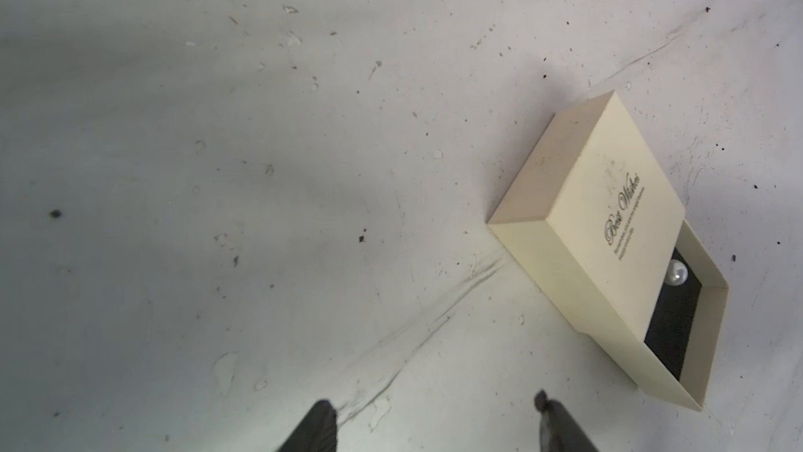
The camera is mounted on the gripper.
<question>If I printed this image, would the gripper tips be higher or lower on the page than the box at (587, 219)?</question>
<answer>lower</answer>
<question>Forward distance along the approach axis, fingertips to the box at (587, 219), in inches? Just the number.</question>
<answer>3.2</answer>
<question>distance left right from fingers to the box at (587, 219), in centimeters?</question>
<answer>6.1 right</answer>
